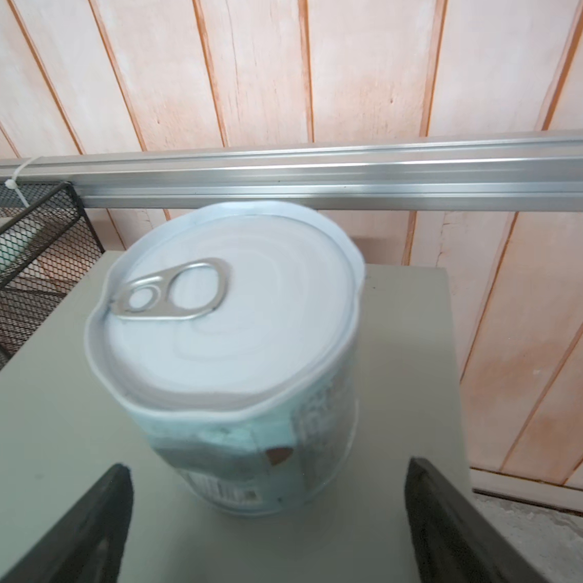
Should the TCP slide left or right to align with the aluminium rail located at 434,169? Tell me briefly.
right
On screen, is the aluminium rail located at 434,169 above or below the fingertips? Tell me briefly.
In the photo, the aluminium rail located at 434,169 is above the fingertips.
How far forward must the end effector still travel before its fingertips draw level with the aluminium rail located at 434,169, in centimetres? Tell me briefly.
Roughly 13.9 cm.
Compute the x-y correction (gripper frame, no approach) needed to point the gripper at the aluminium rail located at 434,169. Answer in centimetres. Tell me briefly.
You'd move 9.9 cm right and 5.5 cm up.
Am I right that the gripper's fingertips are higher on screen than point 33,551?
Yes.
